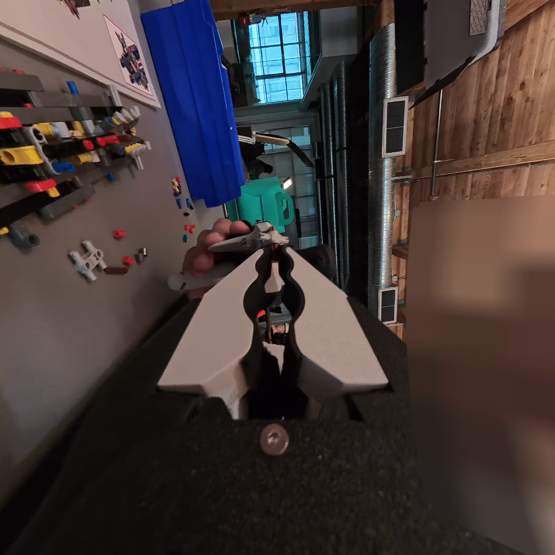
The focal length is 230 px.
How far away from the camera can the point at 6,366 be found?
0.385 feet

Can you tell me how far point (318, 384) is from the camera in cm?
6.8

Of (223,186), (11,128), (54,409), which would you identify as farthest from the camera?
(223,186)

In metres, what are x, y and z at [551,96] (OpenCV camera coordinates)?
(2.379, -1.574, 2.020)

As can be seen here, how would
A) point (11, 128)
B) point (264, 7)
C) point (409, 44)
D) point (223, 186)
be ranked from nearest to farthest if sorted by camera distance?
point (11, 128) < point (223, 186) < point (409, 44) < point (264, 7)

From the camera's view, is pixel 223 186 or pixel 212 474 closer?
pixel 212 474

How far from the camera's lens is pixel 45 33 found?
6.43 inches

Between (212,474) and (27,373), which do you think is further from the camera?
(27,373)

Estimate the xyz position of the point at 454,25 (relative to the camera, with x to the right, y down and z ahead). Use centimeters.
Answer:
(42.9, -61.0, 56.4)

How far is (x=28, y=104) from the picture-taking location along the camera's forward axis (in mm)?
139

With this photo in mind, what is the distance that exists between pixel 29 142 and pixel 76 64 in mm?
131

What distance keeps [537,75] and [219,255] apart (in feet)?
11.59

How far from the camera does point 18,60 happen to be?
0.15 m

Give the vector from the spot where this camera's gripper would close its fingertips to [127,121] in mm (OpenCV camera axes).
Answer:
(-128, -118, 46)

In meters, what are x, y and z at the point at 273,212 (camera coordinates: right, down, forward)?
(-0.026, -0.381, 1.357)

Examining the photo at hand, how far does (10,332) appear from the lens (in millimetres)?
121

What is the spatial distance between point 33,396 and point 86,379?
0.118ft

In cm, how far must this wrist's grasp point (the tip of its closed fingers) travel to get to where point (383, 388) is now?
10.3

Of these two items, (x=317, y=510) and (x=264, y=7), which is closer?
(x=317, y=510)

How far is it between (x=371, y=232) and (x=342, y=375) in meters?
4.22

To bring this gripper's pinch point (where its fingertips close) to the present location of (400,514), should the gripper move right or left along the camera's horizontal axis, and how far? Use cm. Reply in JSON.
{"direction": "right", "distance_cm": 2.1}

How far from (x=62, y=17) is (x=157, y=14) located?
0.24 metres

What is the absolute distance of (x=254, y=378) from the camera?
0.07 meters

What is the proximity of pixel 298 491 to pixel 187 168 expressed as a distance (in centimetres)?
49.7

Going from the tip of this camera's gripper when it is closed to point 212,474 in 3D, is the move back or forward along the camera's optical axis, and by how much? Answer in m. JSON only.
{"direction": "back", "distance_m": 0.108}

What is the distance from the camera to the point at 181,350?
74mm

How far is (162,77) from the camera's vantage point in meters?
0.38
